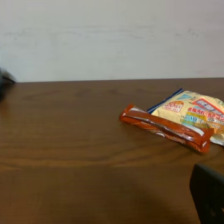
> What left-right shift would put the TCP in line with the yellow packet near <196, 109> in metres? Use signs: + is right.
+0.204
> The red bar near <165, 129> is on the left or the right of the end effector?
right
> Camera distance of the yellow packet near <196, 109> in metres?
0.371
> How far ahead, along the approach direction, is the red bar near <165, 129> from the gripper fingers in metres?
0.243
